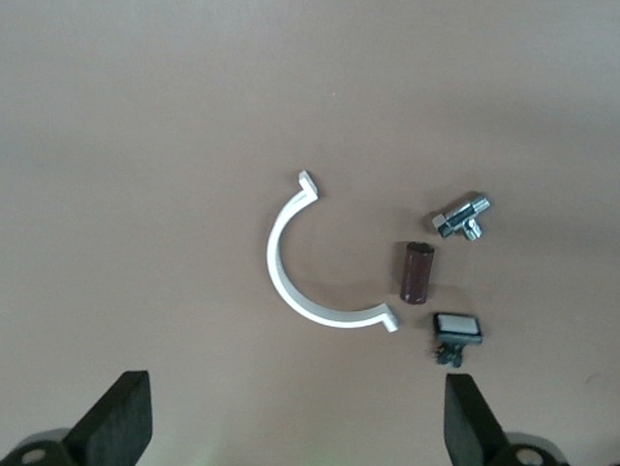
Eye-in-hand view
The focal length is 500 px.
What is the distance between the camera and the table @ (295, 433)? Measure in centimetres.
64.6

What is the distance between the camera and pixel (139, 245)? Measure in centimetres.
56.9

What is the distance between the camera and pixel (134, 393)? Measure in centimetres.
14.1

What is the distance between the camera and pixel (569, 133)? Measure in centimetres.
47.9

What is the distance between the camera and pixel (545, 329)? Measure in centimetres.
55.9

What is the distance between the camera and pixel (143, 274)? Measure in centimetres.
58.2

